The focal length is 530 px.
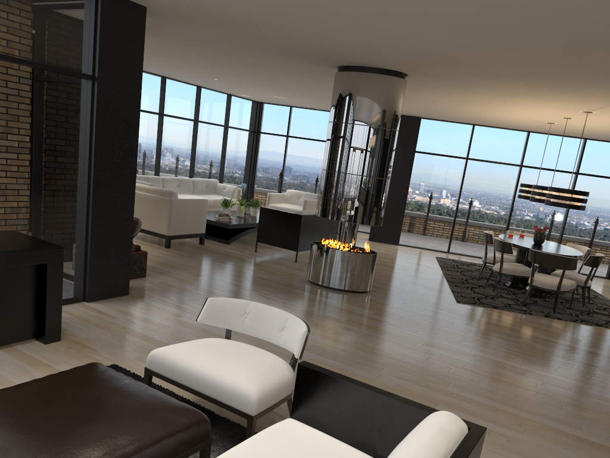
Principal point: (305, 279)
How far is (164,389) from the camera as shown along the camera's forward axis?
347cm

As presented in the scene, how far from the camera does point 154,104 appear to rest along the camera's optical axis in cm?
1017

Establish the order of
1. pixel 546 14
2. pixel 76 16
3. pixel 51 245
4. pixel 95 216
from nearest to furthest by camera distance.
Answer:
pixel 546 14, pixel 51 245, pixel 76 16, pixel 95 216

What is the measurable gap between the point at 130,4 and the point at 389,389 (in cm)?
397

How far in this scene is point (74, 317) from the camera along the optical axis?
457cm

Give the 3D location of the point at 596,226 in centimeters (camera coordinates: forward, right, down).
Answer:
(1088, 602, -109)

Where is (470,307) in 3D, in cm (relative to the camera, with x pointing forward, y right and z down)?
(692, 217, 37)

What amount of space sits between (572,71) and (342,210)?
112 inches

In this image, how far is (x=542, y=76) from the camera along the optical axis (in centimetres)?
535

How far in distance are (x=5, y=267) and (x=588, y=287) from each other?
7.63 meters

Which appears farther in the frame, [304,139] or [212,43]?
[304,139]

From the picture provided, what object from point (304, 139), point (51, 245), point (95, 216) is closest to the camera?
point (51, 245)

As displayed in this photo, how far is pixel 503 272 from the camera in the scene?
797 cm

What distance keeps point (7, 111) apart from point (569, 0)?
4009 mm

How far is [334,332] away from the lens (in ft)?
16.9

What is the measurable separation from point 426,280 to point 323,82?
3.42 meters

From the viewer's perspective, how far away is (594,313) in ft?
24.6

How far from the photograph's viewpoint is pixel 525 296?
743 cm

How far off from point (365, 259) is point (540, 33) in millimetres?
3349

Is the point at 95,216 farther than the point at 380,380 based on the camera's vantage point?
Yes

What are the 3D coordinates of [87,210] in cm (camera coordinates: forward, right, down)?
(482, -199, -63)

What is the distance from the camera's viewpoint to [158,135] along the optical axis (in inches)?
410
